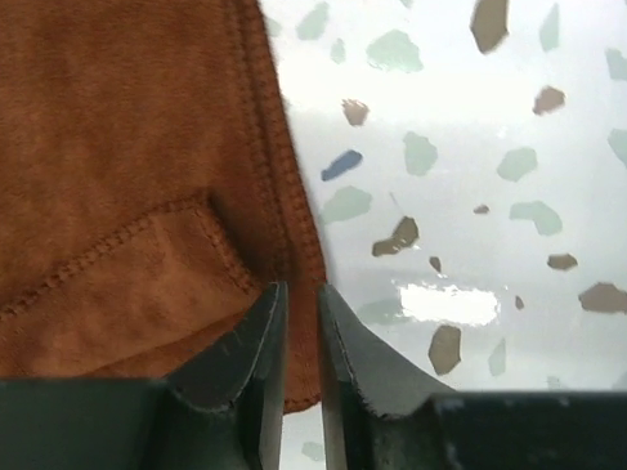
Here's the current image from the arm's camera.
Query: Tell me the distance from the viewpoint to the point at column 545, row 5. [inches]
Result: 6.7 inches.
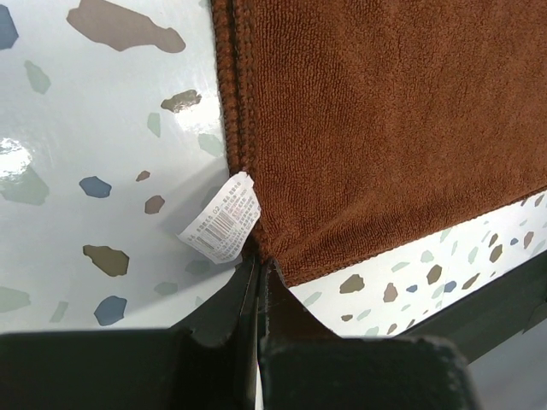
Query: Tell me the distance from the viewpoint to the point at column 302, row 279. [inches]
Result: 6.6 inches.
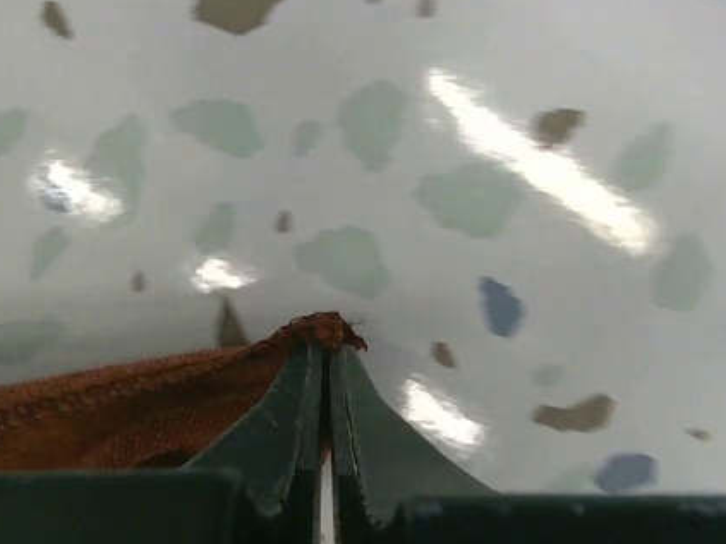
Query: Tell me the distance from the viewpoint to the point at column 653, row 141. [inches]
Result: 6.0 inches.
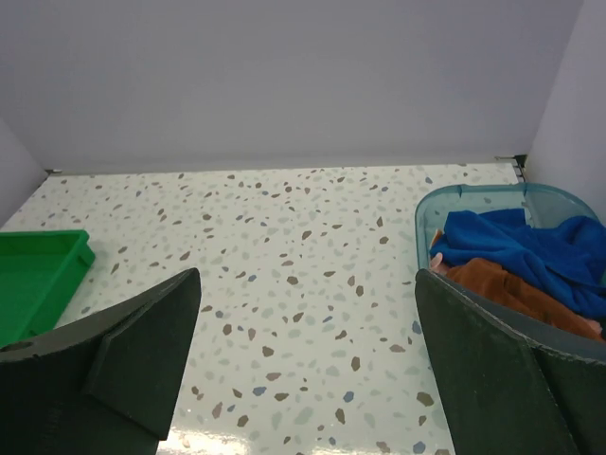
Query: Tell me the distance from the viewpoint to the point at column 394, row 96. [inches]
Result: 28.3 inches.
